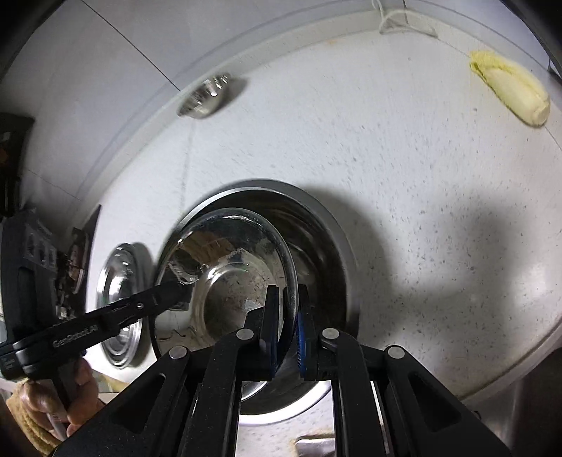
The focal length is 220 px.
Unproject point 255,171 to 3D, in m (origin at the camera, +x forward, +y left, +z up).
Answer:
(0.246, 0.032, 0.077)

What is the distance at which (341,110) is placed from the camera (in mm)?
227

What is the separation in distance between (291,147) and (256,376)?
0.229 m

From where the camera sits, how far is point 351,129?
0.697 feet

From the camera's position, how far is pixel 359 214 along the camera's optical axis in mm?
182

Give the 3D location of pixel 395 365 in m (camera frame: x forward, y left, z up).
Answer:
(0.060, -0.041, -0.047)

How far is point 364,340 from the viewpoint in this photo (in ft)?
0.487

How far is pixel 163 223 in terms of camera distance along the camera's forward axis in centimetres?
29.2

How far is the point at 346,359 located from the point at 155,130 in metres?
0.591

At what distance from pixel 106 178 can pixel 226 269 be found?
0.638 meters

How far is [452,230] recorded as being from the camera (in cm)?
14.3

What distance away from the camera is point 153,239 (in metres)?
0.293

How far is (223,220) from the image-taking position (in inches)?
6.92

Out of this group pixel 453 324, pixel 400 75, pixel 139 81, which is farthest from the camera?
pixel 139 81

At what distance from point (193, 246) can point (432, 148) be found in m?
0.258

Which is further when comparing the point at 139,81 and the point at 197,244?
the point at 139,81

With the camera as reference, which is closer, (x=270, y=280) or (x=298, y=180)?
(x=270, y=280)
